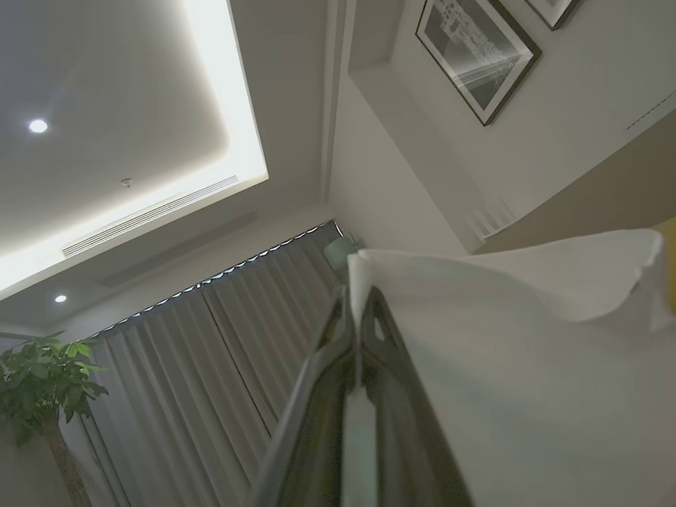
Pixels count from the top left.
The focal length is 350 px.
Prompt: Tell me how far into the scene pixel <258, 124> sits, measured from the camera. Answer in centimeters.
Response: 243.2 centimeters

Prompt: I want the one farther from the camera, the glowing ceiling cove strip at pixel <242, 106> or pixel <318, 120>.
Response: pixel <318, 120>

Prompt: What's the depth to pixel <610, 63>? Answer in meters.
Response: 1.036 meters

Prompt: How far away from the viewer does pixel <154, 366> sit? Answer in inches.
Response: 126.5 inches

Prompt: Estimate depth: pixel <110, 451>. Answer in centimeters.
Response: 295.4 centimeters

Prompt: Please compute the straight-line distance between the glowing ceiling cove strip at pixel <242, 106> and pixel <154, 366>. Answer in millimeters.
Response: 2464 millimeters

